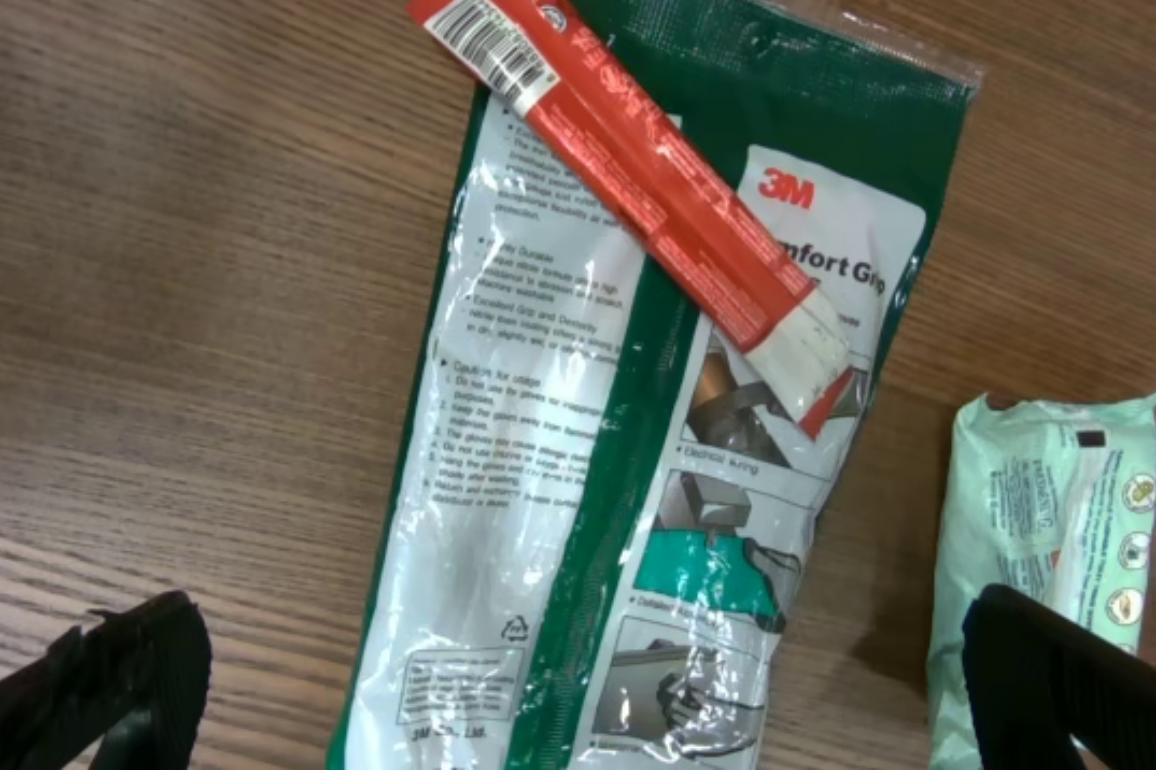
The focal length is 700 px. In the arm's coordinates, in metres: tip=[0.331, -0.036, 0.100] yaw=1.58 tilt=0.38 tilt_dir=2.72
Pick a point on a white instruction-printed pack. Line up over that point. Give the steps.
White instruction-printed pack: at (616, 480)
Spot straight below the gripper: (538, 464)
Offset right in the picture ~ 0.023 m
Offset up in the picture ~ -0.005 m
Picture right, in the arm's axes = (cos(yaw), sin(yaw)) = (cos(1.58), sin(1.58)) = (-0.009, 1.000)
Picture up, in the arm's axes = (-sin(yaw), cos(yaw)) = (-1.000, -0.009)
Move = offset right * picture right + offset up * picture up = 0.023 * (-0.009, 1.000) + (-0.005) * (-1.000, -0.009) = (0.005, 0.023) m
Target = tip + move = (0.331, -0.036) + (0.005, 0.023) = (0.336, -0.013) m
Length of the move = sqrt(0.005**2 + 0.023**2) = 0.024 m
Lined up to begin with (within 0.02 m)? 0.024 >= 0.02, so no
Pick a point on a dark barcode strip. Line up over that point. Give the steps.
Dark barcode strip: at (474, 29)
Spot straight below the gripper: (538, 464)
Offset right in the picture ~ -0.016 m
Offset up in the picture ~ 0.111 m
Picture right, in the arm's axes = (cos(yaw), sin(yaw)) = (cos(1.58), sin(1.58)) = (-0.009, 1.000)
Picture up, in the arm's axes = (-sin(yaw), cos(yaw)) = (-1.000, -0.009)
Move = offset right * picture right + offset up * picture up = -0.016 * (-0.009, 1.000) + 0.111 * (-1.000, -0.009) = (-0.111, -0.017) m
Target = tip + move = (0.331, -0.036) + (-0.111, -0.017) = (0.220, -0.053) m
Length of the move = sqrt((-0.111)**2 + (-0.017)**2) = 0.112 m
Lined up to begin with (within 0.02 m)? 0.112 >= 0.02, so no
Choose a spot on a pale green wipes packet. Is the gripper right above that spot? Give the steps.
Pale green wipes packet: at (1047, 519)
Spot straight below the gripper: (538, 464)
Offset right in the picture ~ 0.150 m
Offset up in the picture ~ -0.017 m
Picture right, in the arm's axes = (cos(yaw), sin(yaw)) = (cos(1.58), sin(1.58)) = (-0.009, 1.000)
Picture up, in the arm's axes = (-sin(yaw), cos(yaw)) = (-1.000, -0.009)
Move = offset right * picture right + offset up * picture up = 0.150 * (-0.009, 1.000) + (-0.017) * (-1.000, -0.009) = (0.016, 0.150) m
Target = tip + move = (0.331, -0.036) + (0.016, 0.150) = (0.347, 0.114) m
Length of the move = sqrt(0.016**2 + 0.150**2) = 0.151 m
Lined up (within 0.02 m)? 0.151 >= 0.02, so no
